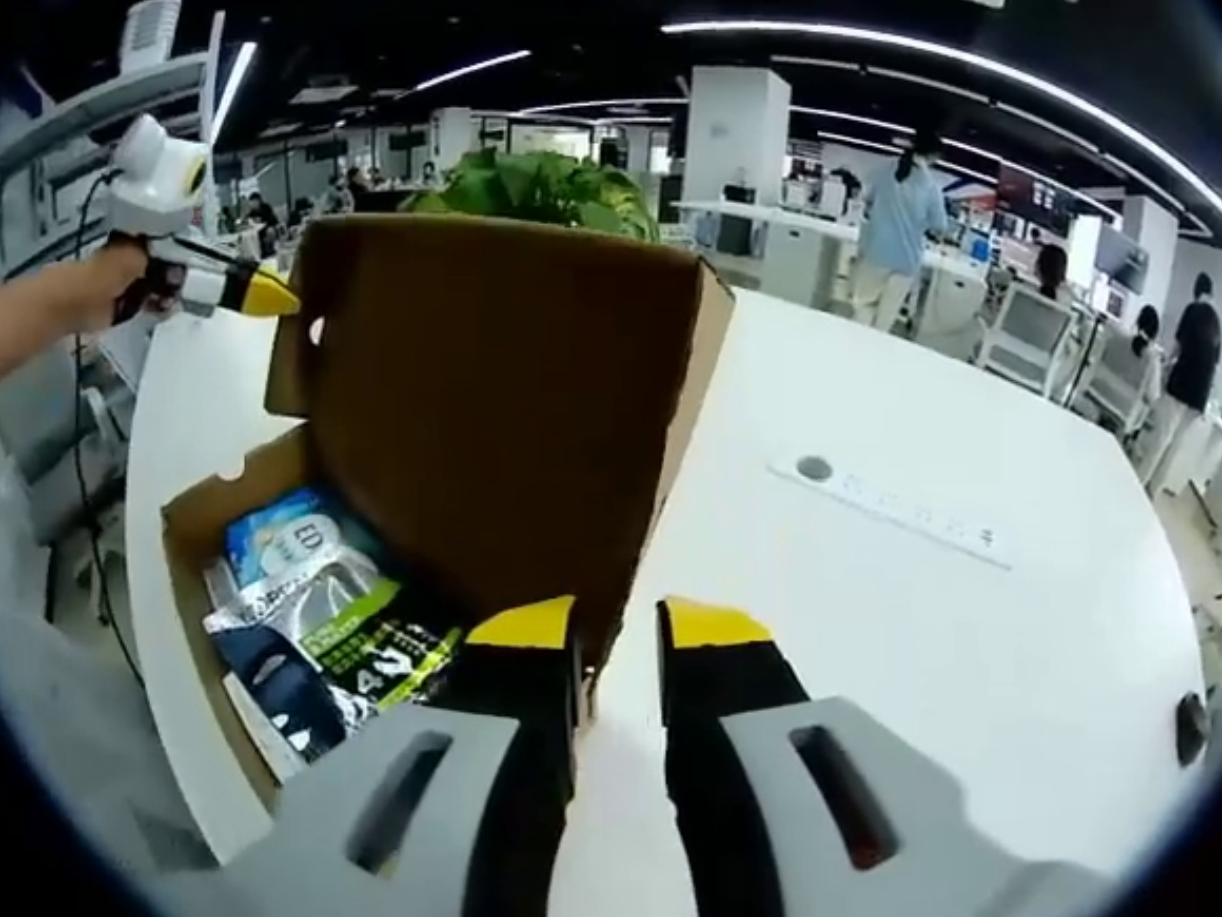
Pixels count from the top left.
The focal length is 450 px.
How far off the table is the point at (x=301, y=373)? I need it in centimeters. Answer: 13.1
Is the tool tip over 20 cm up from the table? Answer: no
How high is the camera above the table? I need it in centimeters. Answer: 26.4
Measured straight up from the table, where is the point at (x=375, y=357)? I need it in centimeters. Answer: 15.9
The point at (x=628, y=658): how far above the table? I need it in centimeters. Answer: 0.0
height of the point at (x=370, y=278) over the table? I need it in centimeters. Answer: 20.2
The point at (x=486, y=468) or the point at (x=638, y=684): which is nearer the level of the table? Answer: point at (x=638, y=684)
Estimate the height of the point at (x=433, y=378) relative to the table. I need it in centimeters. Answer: 16.2
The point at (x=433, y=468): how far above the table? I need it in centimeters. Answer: 12.0
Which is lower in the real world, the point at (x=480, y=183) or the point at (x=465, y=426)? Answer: point at (x=465, y=426)
